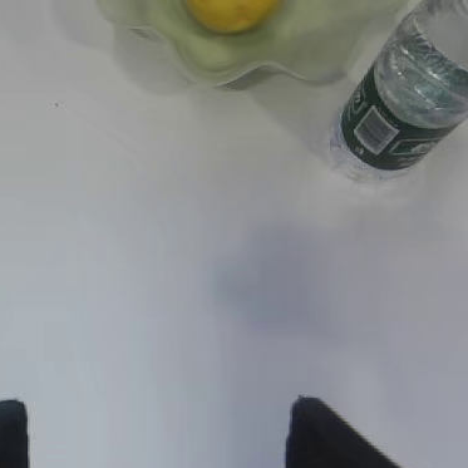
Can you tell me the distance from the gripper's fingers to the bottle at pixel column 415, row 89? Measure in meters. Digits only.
0.273
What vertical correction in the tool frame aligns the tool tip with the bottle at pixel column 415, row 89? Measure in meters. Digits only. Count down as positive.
-0.050
